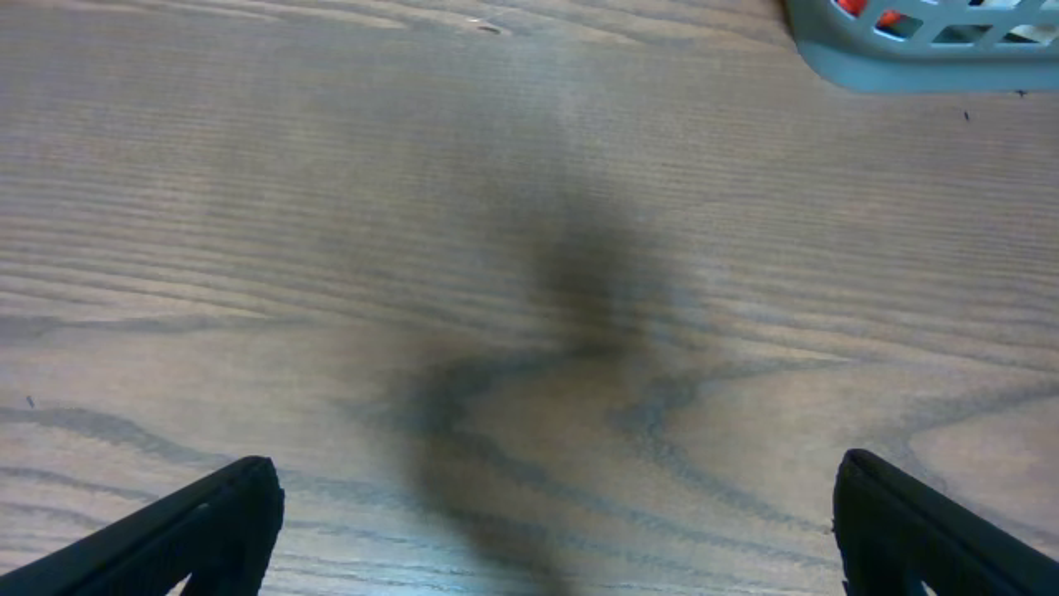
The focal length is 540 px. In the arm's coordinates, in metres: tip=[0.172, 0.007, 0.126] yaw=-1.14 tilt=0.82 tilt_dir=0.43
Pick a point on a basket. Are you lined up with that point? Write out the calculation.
Basket: pixel (927, 48)
Where the gripper would land if lowered vertically: (526, 497)
Error right in the picture ≈ 0.200 m
Error up in the picture ≈ 0.215 m
Picture right, in the arm's axes = (cos(yaw), sin(yaw)) = (cos(-1.14), sin(-1.14)) = (0.418, -0.909)
Picture up, in the arm's axes = (-sin(yaw), cos(yaw)) = (0.909, 0.418)
Move = error right × picture right + error up × picture up = 0.200 × (0.418, -0.909) + 0.215 × (0.909, 0.418) = (0.279, -0.092) m
Goal = tip + move = (0.172, 0.007) + (0.279, -0.092) = (0.451, -0.085) m
Length of the move = √(0.279² + (-0.092)²) = 0.294 m
Lined up (within 0.02 m)? 0.294 ≥ 0.02, so no
